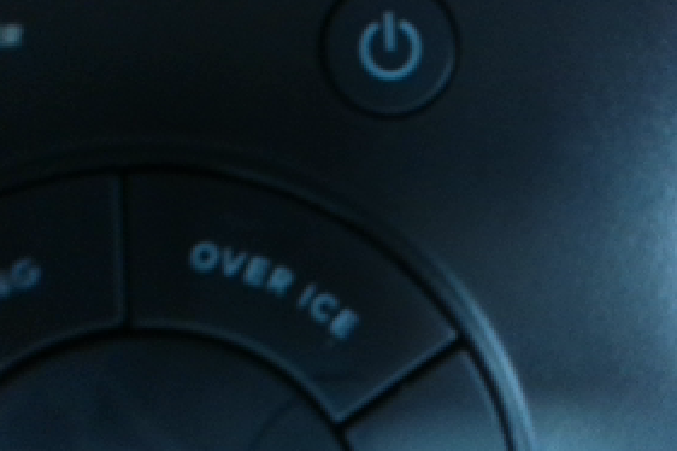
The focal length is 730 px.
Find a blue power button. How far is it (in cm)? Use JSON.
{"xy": [389, 37], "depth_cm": 6.5}
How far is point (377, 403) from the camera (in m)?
0.06
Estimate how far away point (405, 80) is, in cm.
6.5
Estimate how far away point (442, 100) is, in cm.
6.6
